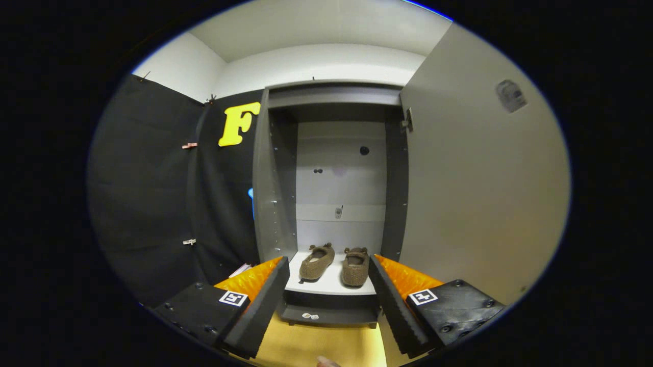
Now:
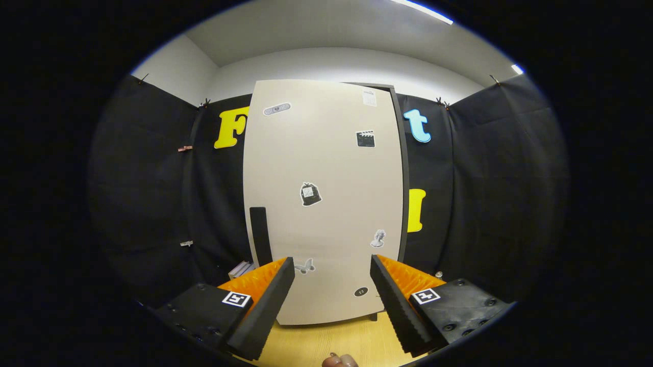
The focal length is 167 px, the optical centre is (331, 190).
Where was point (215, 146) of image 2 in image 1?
[220, 143]
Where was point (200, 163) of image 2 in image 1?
[205, 161]
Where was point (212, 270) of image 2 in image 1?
[213, 270]
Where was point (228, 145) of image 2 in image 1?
[233, 143]
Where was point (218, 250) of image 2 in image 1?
[221, 248]
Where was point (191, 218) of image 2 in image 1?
[194, 216]
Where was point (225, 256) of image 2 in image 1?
[228, 255]
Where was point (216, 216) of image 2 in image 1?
[219, 215]
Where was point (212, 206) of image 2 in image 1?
[216, 205]
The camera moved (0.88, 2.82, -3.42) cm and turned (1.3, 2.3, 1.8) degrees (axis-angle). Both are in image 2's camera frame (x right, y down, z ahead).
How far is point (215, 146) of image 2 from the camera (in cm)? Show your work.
Match in image 1: (220, 143)
Lens distortion: too large to triangulate
Depth ≈ 76.0 cm
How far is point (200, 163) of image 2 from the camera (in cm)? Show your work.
Match in image 1: (205, 161)
Lens distortion: too large to triangulate
Depth ≈ 74.2 cm
